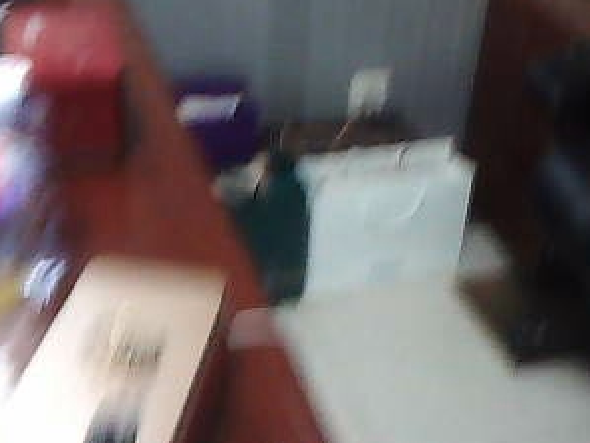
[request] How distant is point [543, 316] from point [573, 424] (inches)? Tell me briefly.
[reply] The estimated distance from point [543, 316] to point [573, 424] is 8.6 inches.
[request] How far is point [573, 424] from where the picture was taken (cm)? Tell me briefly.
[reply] Seen from the camera, point [573, 424] lies at a depth of 161.7 centimetres.
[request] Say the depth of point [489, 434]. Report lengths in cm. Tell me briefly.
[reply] Measured from the camera, point [489, 434] is 159.5 centimetres away.
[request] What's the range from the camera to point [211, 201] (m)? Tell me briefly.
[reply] Point [211, 201] is at a depth of 0.846 metres.
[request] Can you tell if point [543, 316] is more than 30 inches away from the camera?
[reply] yes
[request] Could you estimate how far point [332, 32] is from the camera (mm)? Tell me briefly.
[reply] The range from the camera to point [332, 32] is 1831 millimetres.
